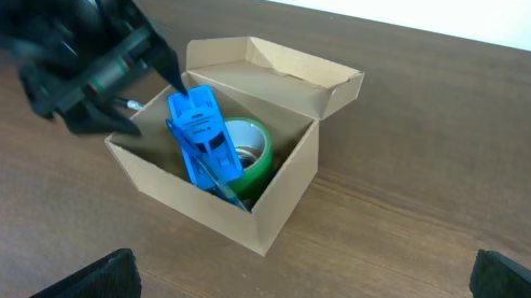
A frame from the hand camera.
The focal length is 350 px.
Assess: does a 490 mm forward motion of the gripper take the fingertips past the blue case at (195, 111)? Yes.
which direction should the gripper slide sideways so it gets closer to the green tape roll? Left.
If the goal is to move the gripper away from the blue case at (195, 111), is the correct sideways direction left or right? Right.
